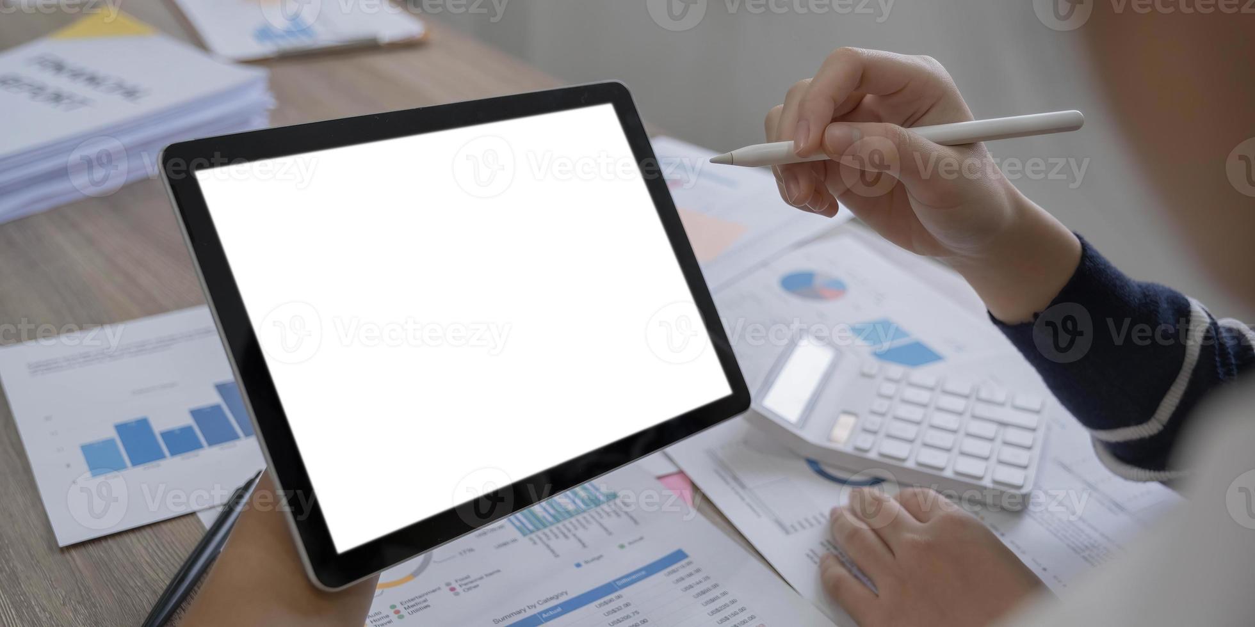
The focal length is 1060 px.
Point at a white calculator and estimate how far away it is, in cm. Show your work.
Pixel: (904, 423)
Edge pixels: (763, 385), (1039, 455)
Span in pixels = sqrt((1039 - 763)^2 + (455 - 385)^2) = 285 px
Real span: about 14.6 cm
Depth = focal length * real span / span in pixels = 1060 * 14.6 / 285 = 54.3 cm
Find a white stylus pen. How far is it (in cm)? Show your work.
Pixel: (926, 133)
Edge pixels: (711, 160), (1084, 118)
Span in pixels = sqrt((1084 - 711)^2 + (160 - 118)^2) = 375 px
Real span: about 17.2 cm
Depth = focal length * real span / span in pixels = 1060 * 17.2 / 375 = 48.6 cm
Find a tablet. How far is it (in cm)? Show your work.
Pixel: (448, 313)
Edge pixels: (212, 309), (720, 324)
Span in pixels = sqrt((720 - 212)^2 + (324 - 309)^2) = 508 px
Real span: about 20.6 cm
Depth = focal length * real span / span in pixels = 1060 * 20.6 / 508 = 43.0 cm
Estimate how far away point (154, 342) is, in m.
0.557
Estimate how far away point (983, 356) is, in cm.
61.8
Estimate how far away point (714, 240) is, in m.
0.717
